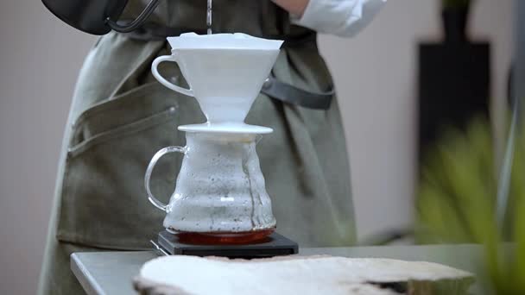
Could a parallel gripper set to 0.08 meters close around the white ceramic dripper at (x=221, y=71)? No
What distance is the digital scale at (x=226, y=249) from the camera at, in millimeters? 1400
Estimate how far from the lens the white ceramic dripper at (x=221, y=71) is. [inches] 56.4
